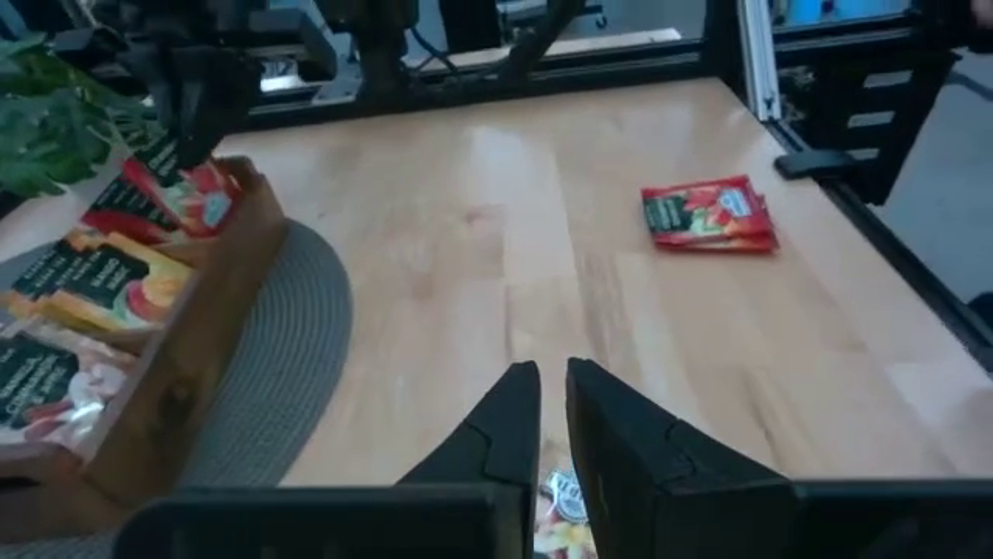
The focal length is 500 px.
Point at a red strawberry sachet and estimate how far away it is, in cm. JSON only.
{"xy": [708, 216], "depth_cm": 33.5}
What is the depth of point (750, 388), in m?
0.246
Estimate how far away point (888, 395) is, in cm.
23.4
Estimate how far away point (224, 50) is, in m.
0.325
